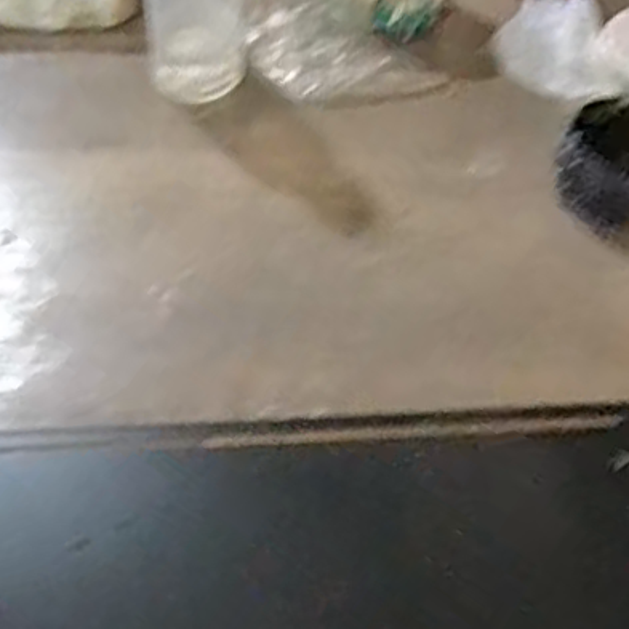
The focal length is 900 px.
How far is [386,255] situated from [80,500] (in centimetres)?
25.5

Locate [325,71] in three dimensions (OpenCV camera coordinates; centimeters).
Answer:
(0.7, -18.1, 67.2)

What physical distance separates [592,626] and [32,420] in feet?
1.074

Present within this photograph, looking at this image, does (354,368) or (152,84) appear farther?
(152,84)

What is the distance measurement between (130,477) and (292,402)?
10.5 cm

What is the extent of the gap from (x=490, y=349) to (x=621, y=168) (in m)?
0.154

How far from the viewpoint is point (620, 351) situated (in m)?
0.567

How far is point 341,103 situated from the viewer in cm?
66.9

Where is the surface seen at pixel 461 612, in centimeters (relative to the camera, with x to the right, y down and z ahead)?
(7.9, 16.2, 49.9)

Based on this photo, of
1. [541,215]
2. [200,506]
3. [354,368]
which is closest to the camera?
[200,506]

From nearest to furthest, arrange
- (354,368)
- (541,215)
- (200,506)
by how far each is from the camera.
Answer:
(200,506) < (354,368) < (541,215)

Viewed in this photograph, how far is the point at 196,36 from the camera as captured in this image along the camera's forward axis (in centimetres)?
63.1

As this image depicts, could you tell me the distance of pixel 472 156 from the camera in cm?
64.5

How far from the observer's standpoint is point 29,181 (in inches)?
24.11

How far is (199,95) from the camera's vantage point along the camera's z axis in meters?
0.661

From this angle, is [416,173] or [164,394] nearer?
[164,394]

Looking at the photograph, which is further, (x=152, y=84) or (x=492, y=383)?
(x=152, y=84)

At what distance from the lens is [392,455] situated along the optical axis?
50.3 centimetres

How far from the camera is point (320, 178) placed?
0.630 m

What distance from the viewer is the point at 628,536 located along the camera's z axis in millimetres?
500

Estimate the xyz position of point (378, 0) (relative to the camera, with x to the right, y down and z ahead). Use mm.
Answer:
(46, -230, 670)

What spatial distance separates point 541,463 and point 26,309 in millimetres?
320

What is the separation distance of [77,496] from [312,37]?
0.389m
